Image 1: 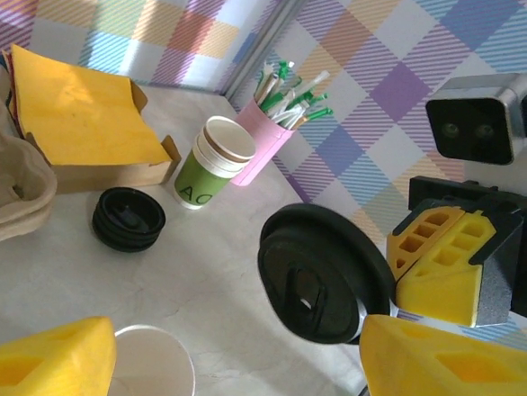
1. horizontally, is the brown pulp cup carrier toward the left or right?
left
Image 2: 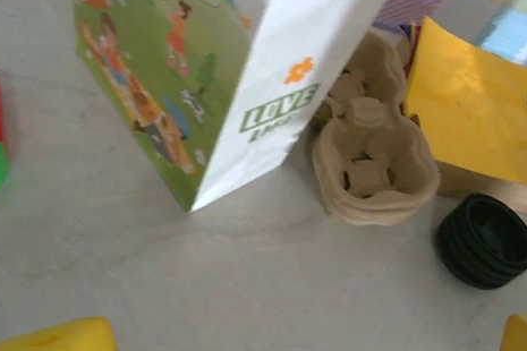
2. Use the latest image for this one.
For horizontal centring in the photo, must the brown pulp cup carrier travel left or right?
left
